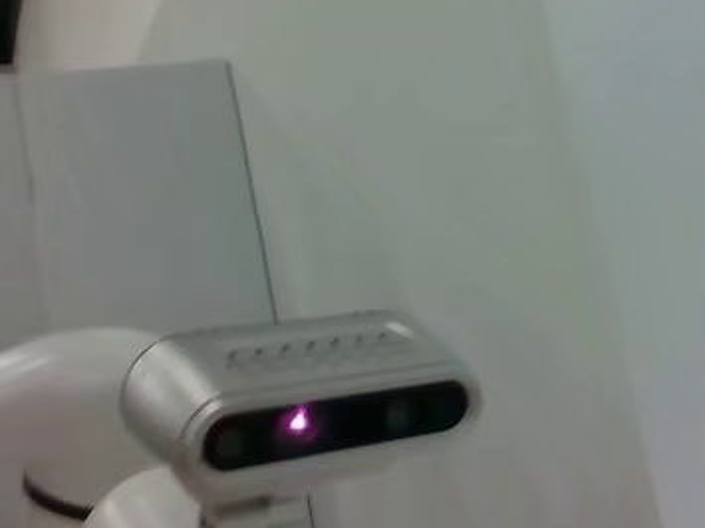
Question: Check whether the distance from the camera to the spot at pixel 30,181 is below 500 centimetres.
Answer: Yes.

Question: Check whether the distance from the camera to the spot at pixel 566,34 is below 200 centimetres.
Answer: Yes.

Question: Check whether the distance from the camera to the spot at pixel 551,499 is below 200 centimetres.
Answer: Yes.

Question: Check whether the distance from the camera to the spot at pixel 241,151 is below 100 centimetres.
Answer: No.

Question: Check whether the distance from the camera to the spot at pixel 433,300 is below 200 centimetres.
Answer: Yes.

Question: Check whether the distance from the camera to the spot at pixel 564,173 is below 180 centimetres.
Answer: Yes.

